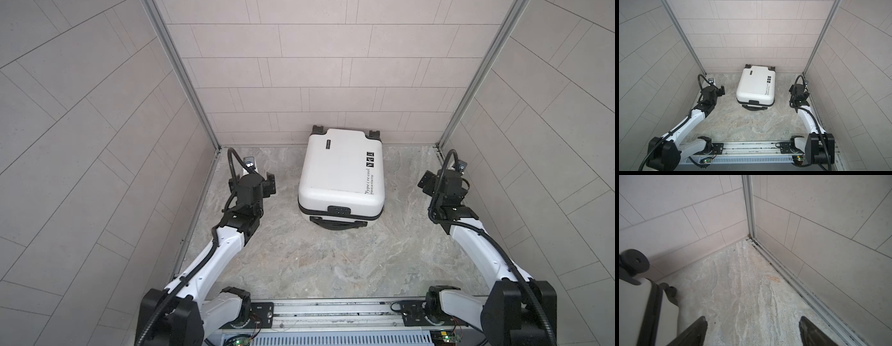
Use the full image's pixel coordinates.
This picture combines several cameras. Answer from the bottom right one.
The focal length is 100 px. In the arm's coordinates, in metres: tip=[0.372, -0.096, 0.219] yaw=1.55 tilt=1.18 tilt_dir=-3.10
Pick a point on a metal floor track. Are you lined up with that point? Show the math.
Metal floor track: pixel (796, 281)
Going straight down, the gripper lands at: (761, 342)
Error right in the picture ≈ 0.148 m
Error up in the picture ≈ 0.179 m
Picture right, in the arm's axes = (cos(yaw), sin(yaw)) = (cos(1.55), sin(1.55)) = (0.021, 1.000)
Picture up, in the arm's axes = (-sin(yaw), cos(yaw)) = (-1.000, 0.021)
Move = error right × picture right + error up × picture up = 0.148 × (0.021, 1.000) + 0.179 × (-1.000, 0.021) = (-0.176, 0.152) m
New position = tip + move = (0.372, -0.096) + (-0.176, 0.152) = (0.196, 0.056) m
Distance to move = √((-0.176)² + 0.152²) = 0.233 m
Lined up (within 0.02 m)? 0.233 ≥ 0.02, so no
